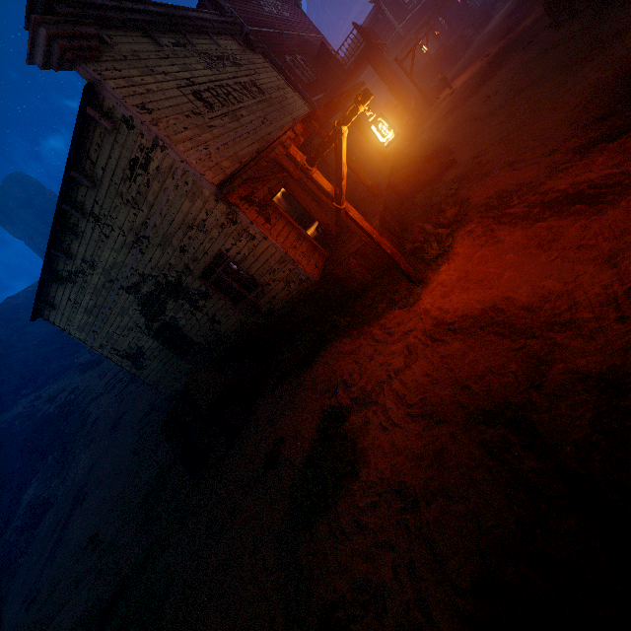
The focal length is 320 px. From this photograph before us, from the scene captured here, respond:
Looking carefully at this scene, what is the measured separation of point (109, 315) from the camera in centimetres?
1129

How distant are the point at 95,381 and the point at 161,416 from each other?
44.7ft

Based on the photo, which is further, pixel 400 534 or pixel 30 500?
pixel 30 500

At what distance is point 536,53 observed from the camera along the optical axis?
33.1ft

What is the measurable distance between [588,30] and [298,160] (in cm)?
929

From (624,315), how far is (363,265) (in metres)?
5.07

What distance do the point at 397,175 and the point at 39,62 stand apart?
865 cm

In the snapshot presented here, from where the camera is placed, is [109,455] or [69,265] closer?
[69,265]

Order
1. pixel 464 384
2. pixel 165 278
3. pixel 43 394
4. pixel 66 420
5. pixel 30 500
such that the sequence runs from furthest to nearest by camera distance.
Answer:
pixel 43 394
pixel 66 420
pixel 30 500
pixel 165 278
pixel 464 384

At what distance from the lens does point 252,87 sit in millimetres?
11344

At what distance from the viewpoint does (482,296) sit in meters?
4.55

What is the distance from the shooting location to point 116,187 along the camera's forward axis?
780 cm

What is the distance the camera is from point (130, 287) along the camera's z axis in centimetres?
1004

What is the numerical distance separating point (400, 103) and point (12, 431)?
40397 millimetres

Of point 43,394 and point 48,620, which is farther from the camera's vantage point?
point 43,394

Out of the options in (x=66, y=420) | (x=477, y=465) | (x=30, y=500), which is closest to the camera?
(x=477, y=465)

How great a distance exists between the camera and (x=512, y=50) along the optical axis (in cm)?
1289

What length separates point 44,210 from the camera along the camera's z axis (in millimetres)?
79500

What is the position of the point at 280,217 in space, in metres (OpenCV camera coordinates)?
(-0.94, -2.62, 8.44)

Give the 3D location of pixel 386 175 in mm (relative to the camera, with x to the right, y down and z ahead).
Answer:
(2315, -4519, 10219)

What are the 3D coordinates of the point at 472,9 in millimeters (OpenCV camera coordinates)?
(15054, -29306, 30203)

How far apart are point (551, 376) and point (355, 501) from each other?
102 inches

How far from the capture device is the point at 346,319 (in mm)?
7539
